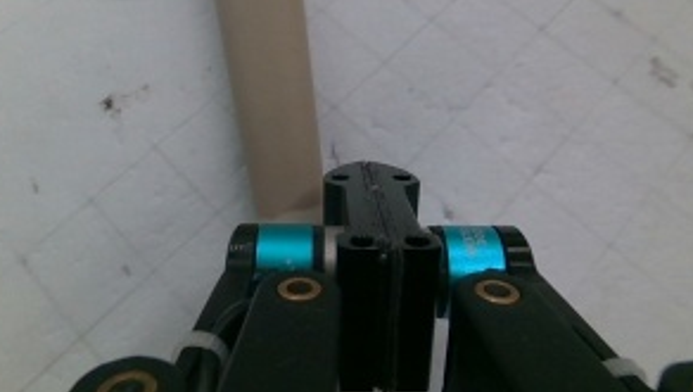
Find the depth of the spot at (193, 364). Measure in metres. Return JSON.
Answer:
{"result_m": 0.060}
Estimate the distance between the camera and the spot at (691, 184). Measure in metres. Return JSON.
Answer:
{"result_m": 0.132}
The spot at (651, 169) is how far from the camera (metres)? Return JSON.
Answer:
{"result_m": 0.133}
